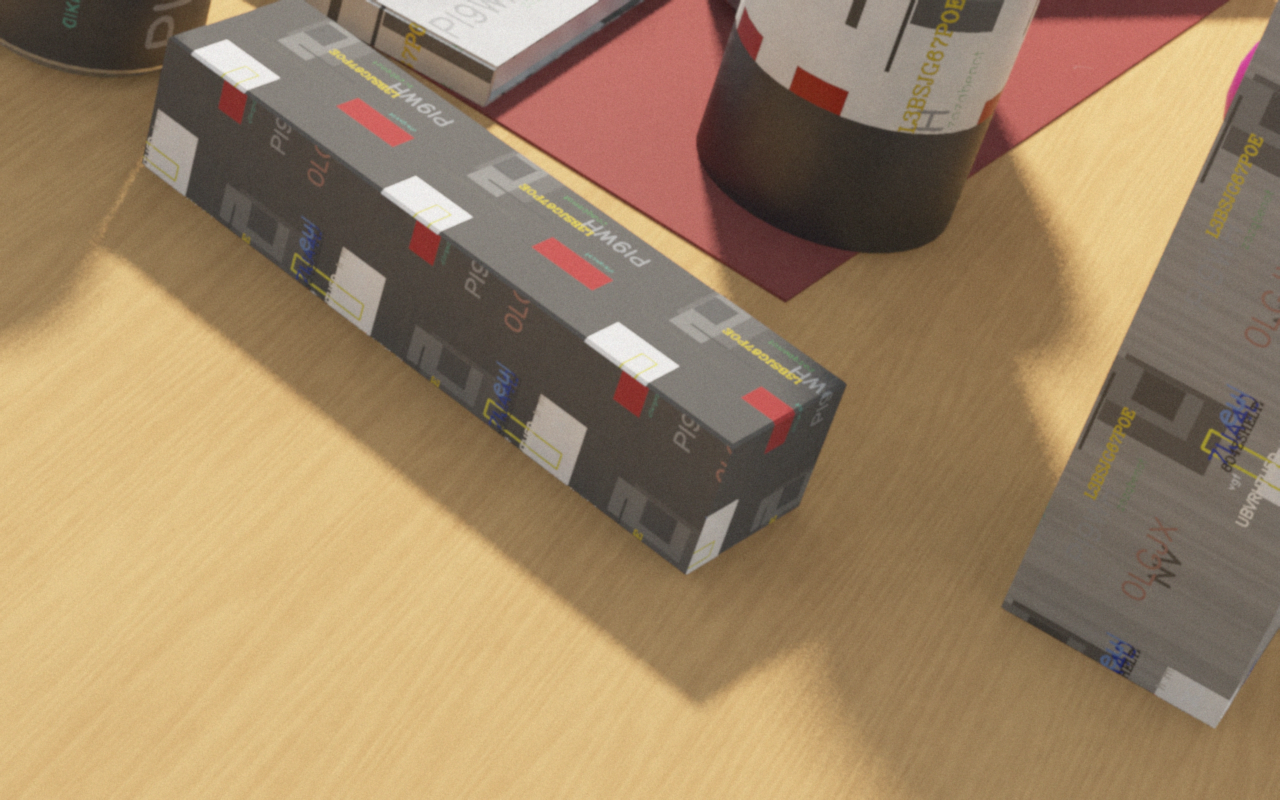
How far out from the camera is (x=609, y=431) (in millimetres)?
706

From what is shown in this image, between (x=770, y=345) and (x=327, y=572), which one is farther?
(x=770, y=345)

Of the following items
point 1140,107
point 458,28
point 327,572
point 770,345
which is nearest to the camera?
point 327,572

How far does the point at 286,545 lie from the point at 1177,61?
422 millimetres

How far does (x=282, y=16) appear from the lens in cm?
77.8

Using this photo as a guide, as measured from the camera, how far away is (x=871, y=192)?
82.6 cm

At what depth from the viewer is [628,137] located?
853 mm

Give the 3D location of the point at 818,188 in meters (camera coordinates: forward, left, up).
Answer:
(0.826, -0.048, 0.057)

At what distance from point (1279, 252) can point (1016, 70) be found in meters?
0.301

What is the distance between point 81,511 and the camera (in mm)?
668

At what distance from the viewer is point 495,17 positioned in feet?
2.816

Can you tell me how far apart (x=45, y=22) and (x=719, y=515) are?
230mm

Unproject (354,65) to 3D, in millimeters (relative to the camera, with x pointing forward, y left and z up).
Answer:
(768, 72, 84)

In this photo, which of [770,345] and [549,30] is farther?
[549,30]

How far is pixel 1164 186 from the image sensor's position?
91.7cm

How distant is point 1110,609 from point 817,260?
15.6 cm

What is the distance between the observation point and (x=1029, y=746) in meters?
0.693

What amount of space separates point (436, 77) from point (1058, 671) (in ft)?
0.833

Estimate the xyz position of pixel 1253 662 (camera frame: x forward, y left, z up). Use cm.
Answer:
(72.1, -14.5, -6.2)

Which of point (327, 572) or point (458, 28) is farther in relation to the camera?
point (458, 28)

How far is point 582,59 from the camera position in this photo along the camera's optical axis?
34.64 inches

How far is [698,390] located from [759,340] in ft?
0.098

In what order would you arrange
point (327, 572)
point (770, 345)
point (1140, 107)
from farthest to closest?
point (1140, 107) → point (770, 345) → point (327, 572)
